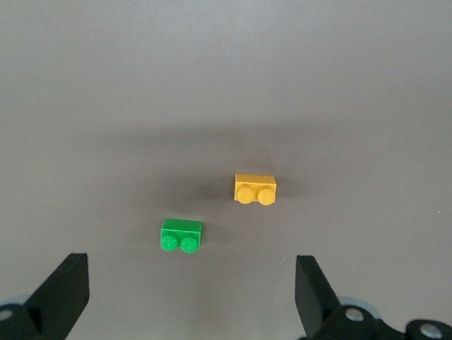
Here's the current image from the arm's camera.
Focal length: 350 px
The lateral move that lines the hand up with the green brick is 4cm left.
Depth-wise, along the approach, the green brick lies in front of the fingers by 38cm.
